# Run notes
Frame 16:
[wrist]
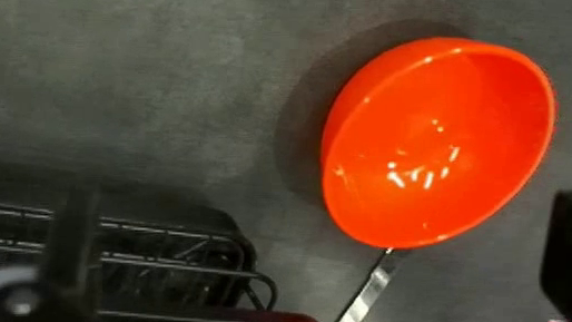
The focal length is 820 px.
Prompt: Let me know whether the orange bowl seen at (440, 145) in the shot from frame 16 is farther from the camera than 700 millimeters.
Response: nope

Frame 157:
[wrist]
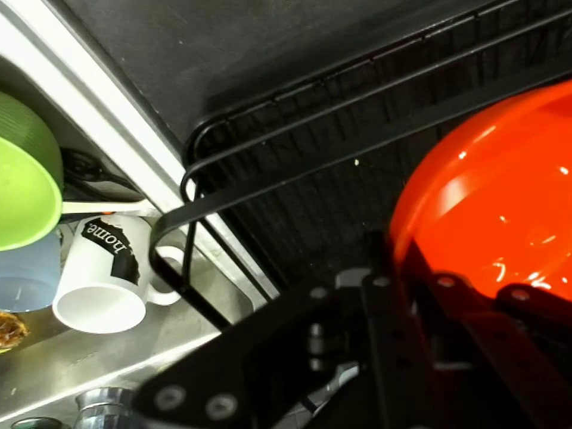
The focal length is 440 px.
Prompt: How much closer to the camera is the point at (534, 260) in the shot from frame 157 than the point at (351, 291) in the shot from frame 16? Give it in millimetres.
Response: 389 millimeters

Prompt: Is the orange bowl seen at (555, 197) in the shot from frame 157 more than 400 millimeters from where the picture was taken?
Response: nope

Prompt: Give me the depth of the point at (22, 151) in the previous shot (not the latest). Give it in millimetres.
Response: 429 millimeters

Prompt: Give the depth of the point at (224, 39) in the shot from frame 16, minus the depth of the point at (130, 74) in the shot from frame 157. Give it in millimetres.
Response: 176 millimeters

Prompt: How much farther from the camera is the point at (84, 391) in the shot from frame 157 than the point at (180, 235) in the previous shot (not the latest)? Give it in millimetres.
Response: 70 millimeters

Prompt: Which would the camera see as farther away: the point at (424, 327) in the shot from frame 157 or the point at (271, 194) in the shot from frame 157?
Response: the point at (271, 194) in the shot from frame 157

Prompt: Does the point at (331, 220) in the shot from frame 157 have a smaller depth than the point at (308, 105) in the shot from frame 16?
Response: yep

